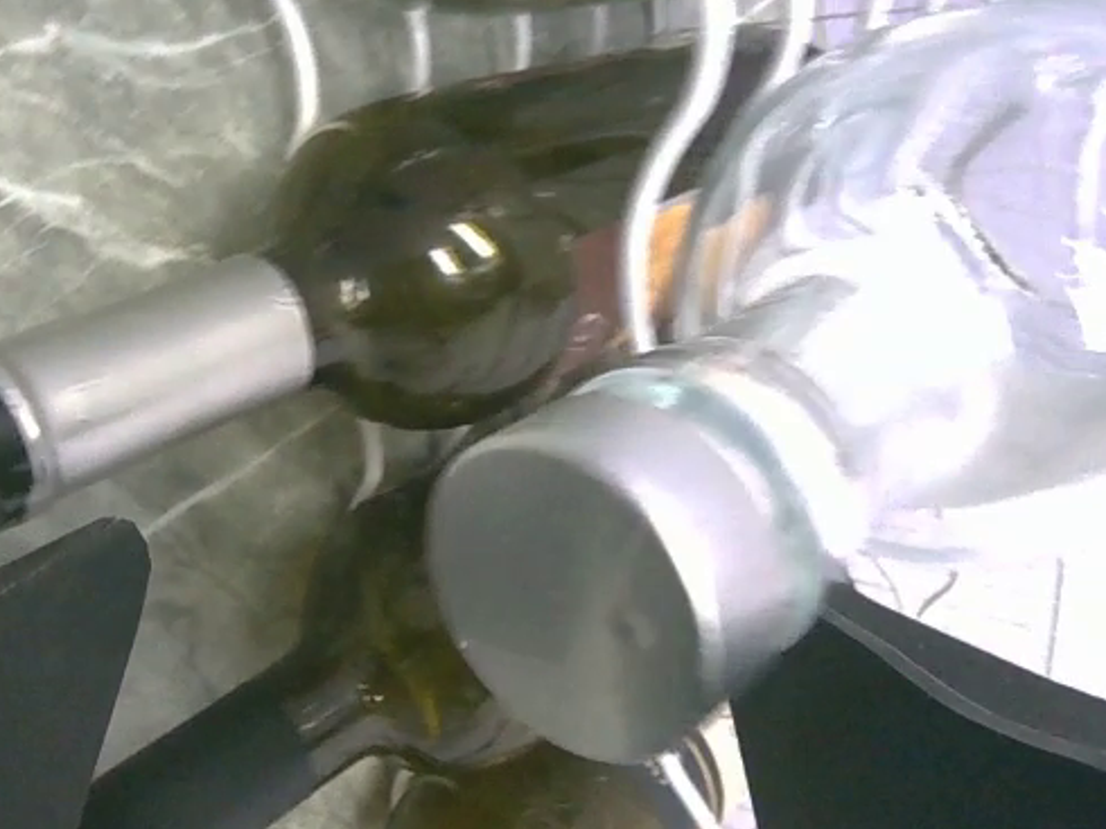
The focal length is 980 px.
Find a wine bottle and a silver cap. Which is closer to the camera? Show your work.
Wine bottle: at (407, 303), depth ≈ 19.6 cm
Silver cap: at (626, 556), depth ≈ 9.0 cm
Comparison: 9.0 < 19.6
Answer: silver cap
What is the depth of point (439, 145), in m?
0.206
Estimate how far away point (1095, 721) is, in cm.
7.4
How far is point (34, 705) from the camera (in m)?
0.113
